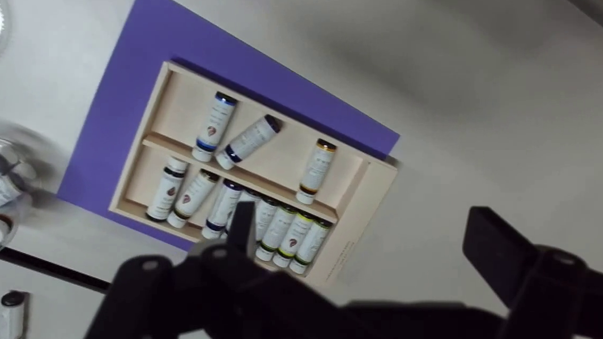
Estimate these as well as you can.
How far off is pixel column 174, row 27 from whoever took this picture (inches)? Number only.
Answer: 16.0
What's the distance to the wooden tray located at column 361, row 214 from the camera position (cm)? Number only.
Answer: 48.4
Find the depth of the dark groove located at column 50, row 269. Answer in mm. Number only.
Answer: 482
